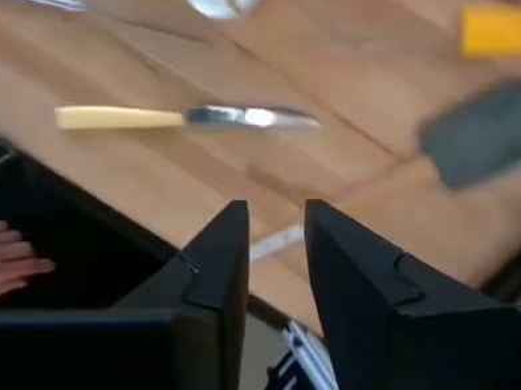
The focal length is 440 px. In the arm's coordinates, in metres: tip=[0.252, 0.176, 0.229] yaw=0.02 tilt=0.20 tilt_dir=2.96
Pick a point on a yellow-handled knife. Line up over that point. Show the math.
Yellow-handled knife: pixel (186, 117)
Where the gripper would land: (319, 76)
Error right in the picture ≈ -0.106 m
Error up in the picture ≈ -0.036 m
Picture right, in the arm's axes = (cos(yaw), sin(yaw)) = (cos(0.02), sin(0.02)) = (1.000, 0.020)
Picture up, in the arm's axes = (-sin(yaw), cos(yaw)) = (-0.020, 1.000)
Move = error right * picture right + error up * picture up = -0.106 * (1.000, 0.020) + (-0.036) * (-0.020, 1.000) = (-0.105, -0.038) m
New position = tip + move = (0.252, 0.176) + (-0.105, -0.038) = (0.147, 0.138) m
Distance to move = sqrt((-0.105)^2 + (-0.038)^2) = 0.112 m
Lined up already (within 0.02 m)? 0.112 >= 0.02, so no
